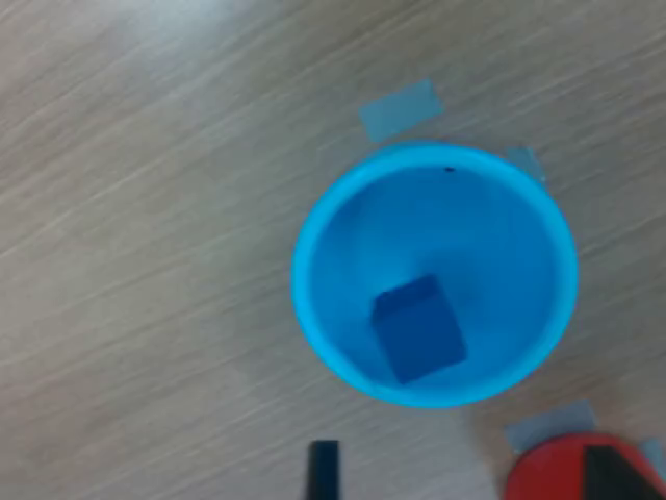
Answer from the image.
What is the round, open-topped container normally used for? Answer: Holding items or liquids
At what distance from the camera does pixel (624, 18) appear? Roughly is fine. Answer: 262 millimetres
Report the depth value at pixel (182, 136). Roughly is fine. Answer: 288 millimetres
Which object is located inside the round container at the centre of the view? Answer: A dark blue block
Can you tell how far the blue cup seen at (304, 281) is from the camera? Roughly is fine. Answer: 233 millimetres
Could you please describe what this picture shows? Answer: The picture shows a top-down view of a round blue container holding a darker blue block on a wood-grain surface, with pieces of bluish tape nearby and part of a red object at the lower right.
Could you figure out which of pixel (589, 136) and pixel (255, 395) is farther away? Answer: pixel (255, 395)
